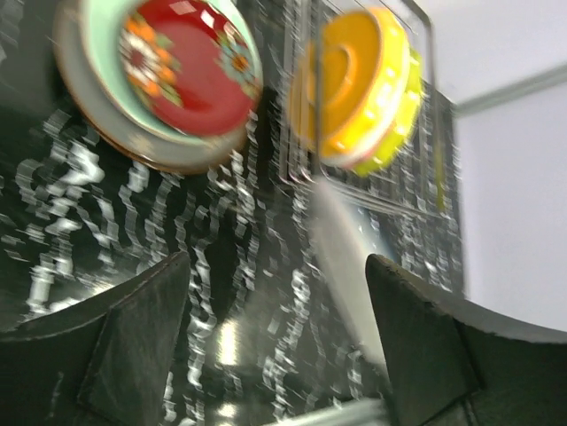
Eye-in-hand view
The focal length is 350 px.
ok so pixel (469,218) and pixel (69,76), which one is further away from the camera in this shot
Pixel (469,218) sits farther back.
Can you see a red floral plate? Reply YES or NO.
YES
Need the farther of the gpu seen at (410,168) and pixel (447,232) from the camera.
I can't tell, because I don't see any gpu.
